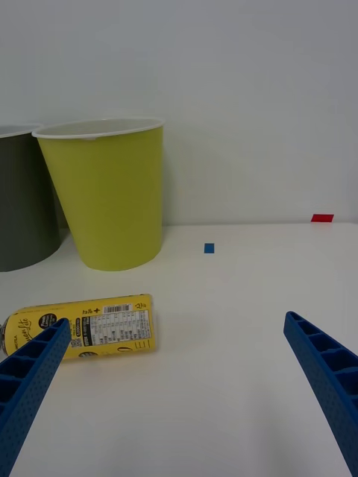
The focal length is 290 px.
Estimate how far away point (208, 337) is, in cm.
36.3
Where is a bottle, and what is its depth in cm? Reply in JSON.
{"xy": [118, 325], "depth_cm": 31.8}
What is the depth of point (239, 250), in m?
0.546
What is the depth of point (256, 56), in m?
0.497
